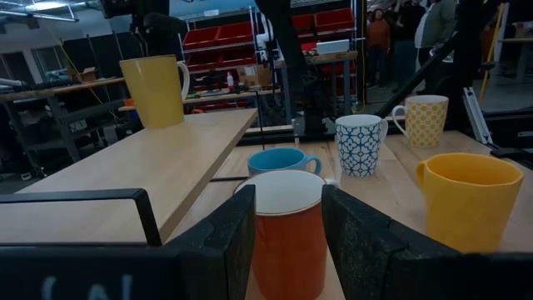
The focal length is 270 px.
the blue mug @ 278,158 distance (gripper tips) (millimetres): 330
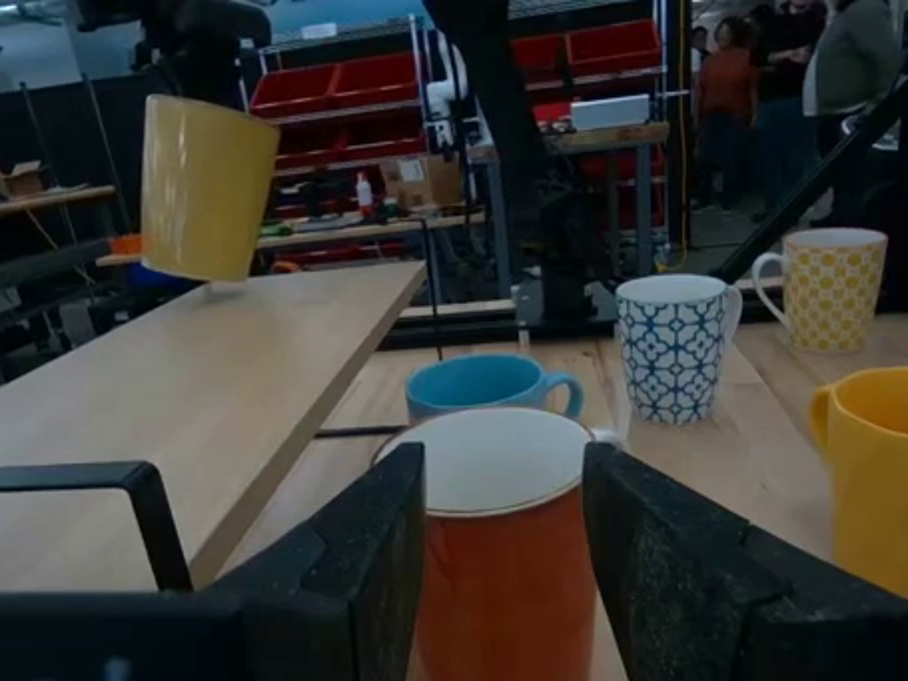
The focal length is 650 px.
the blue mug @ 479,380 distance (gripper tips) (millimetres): 330
